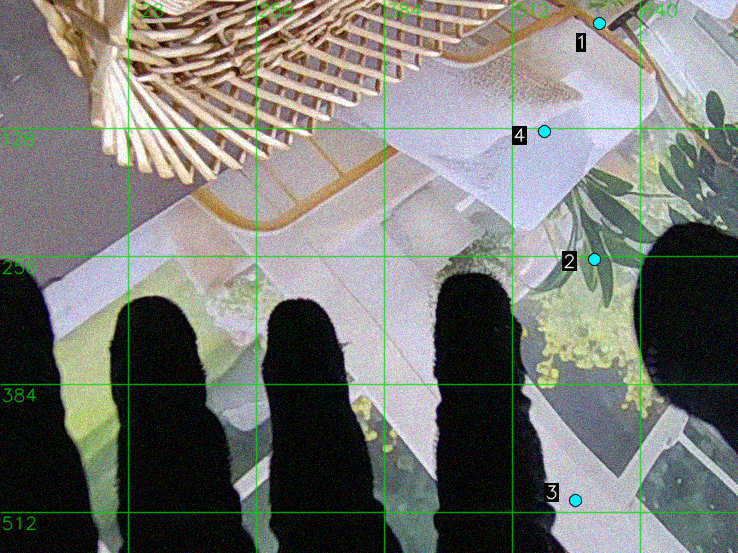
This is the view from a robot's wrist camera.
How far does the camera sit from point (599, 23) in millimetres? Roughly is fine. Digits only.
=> 701
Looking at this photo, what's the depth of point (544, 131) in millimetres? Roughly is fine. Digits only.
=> 625
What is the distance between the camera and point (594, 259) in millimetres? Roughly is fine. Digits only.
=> 612
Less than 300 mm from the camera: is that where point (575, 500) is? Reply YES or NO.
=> NO
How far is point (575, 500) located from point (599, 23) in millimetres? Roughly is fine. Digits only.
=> 507
